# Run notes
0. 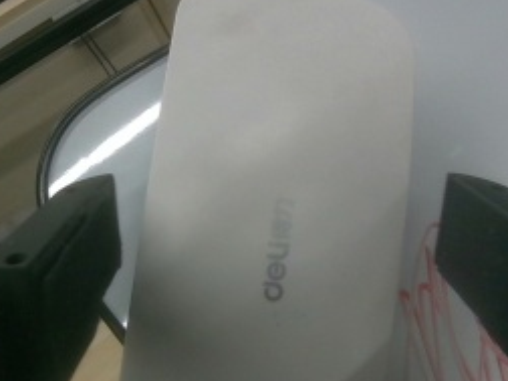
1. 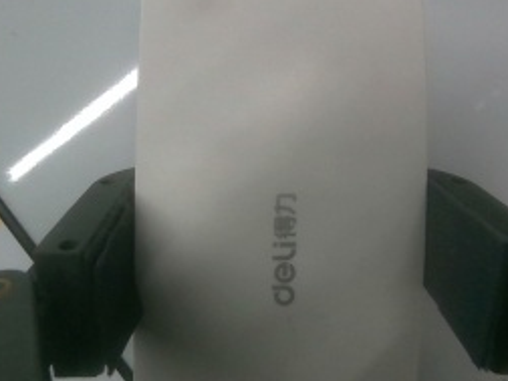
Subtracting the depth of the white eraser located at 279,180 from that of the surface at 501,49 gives 2.8 cm.
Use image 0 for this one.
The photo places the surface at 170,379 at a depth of 9.1 cm.
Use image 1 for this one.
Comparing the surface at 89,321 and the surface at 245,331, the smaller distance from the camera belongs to the surface at 89,321.
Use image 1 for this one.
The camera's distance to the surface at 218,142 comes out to 9.0 cm.
